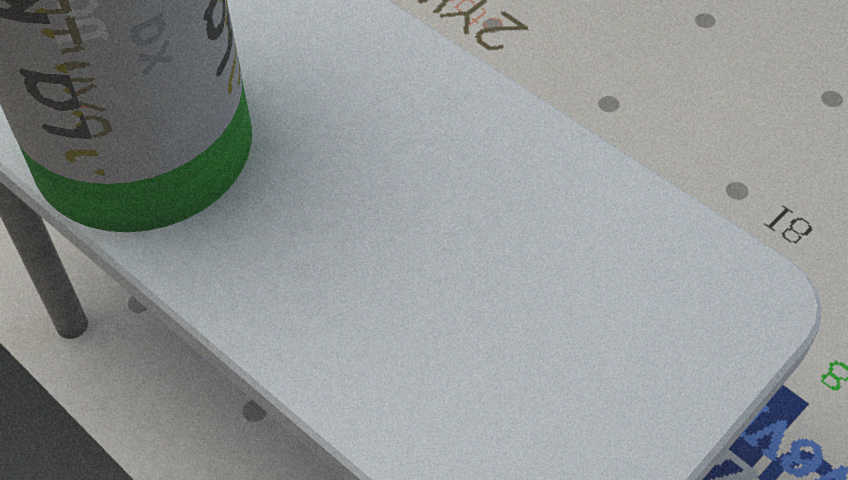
shallower of point (256, 357) and point (587, 44): point (256, 357)
point (383, 59) z distance from camera (cm): 26.3
estimated 3D distance, point (383, 59) to point (587, 44) (cm): 14.7
relative depth point (715, 25) wrt point (465, 265) (cm): 16.6
Euclidean point (256, 357)–point (703, 354) (cm): 7.7
